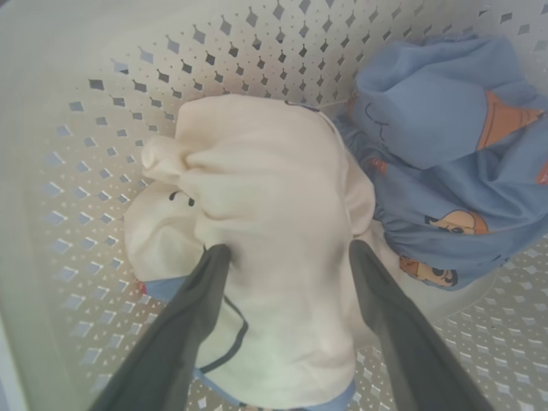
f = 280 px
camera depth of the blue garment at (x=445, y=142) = 12.8 cm
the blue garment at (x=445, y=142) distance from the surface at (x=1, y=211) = 18.5 cm
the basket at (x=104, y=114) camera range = 13.6 cm
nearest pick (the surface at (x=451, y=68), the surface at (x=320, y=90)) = the surface at (x=451, y=68)
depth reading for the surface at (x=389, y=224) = 17.9 cm
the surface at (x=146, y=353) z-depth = 6.4 cm
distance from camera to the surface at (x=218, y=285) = 9.1 cm
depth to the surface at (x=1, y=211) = 10.5 cm
